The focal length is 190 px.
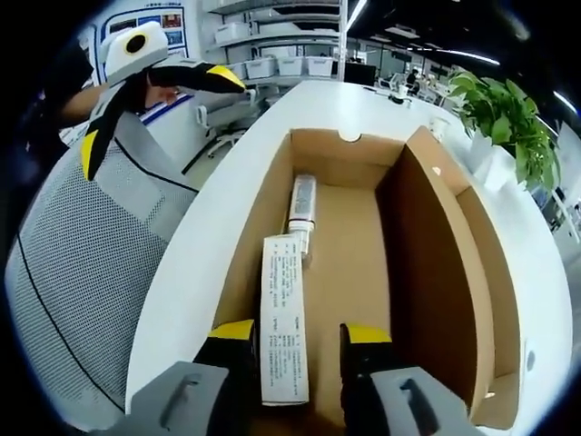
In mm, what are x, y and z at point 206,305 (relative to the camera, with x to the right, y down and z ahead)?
(-96, 73, 172)

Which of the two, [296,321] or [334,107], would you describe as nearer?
[296,321]

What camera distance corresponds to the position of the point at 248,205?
0.838 feet

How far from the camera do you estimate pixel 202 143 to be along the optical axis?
1.74m

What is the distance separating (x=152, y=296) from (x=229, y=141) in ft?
7.24

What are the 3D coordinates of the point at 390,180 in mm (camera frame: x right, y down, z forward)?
(129, -76, 241)

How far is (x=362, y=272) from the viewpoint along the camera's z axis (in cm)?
19.2

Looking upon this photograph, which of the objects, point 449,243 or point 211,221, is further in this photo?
point 211,221

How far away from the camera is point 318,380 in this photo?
13.0 cm

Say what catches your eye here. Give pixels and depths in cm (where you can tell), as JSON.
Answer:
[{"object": "box floor", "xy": [349, 245], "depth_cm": 21.3}, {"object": "white tube", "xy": [302, 202], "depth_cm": 21.5}, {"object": "grey mesh chair", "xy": [82, 263]}]

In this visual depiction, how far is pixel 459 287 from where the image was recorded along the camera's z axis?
96 millimetres

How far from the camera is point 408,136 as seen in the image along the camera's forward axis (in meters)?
0.43

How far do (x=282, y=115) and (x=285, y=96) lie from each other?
29.9cm

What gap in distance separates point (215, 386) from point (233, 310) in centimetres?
6.7

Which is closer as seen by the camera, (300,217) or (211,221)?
(300,217)

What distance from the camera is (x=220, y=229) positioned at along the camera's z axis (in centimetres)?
23.1

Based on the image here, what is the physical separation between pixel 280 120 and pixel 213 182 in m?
0.29

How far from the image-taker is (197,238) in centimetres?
22.2
